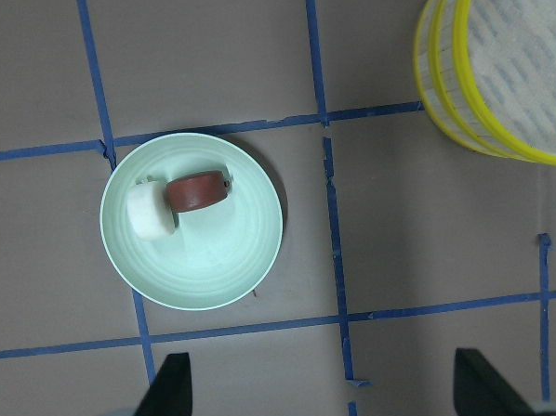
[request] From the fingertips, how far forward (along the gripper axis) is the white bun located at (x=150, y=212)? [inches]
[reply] About 11.7 in along the axis.
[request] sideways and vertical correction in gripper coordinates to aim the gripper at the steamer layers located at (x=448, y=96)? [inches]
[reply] The sideways and vertical offset from the gripper's axis to the steamer layers located at (x=448, y=96) is 5.4 in to the right and 5.3 in up.
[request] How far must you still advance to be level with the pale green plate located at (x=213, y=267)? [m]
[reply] I'd say 0.342 m.
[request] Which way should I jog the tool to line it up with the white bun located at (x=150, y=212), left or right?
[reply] Left, that's it.
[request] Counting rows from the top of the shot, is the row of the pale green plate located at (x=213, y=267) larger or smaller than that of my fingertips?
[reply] The row number is smaller for the pale green plate located at (x=213, y=267).
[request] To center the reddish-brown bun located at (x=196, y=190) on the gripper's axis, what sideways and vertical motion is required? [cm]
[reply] It's 10.6 cm to the left and 4.5 cm up.
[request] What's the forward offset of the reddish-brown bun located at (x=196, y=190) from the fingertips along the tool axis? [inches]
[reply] The reddish-brown bun located at (x=196, y=190): 11.6 in.
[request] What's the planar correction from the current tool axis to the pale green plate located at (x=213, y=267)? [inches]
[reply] The sideways and vertical offset from the gripper's axis to the pale green plate located at (x=213, y=267) is 3.9 in to the left and 1.9 in down.
